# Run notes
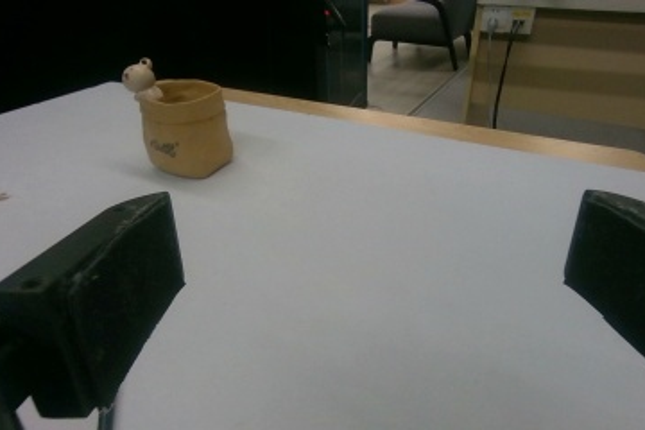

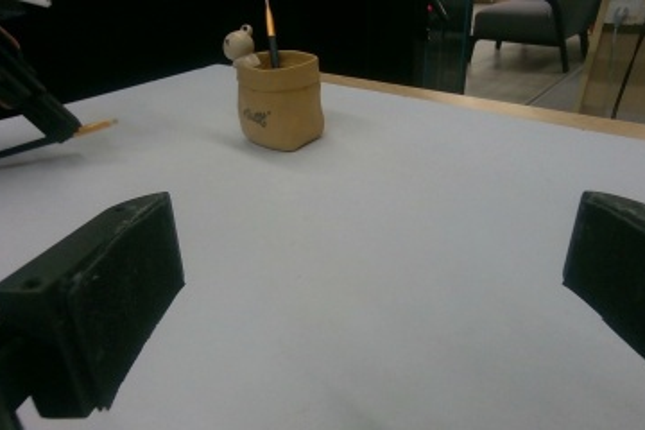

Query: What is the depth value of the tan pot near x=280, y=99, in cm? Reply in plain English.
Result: From where the picture was taken, the tan pot near x=280, y=99 is about 34.3 cm away.
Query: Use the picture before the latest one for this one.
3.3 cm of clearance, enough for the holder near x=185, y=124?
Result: No
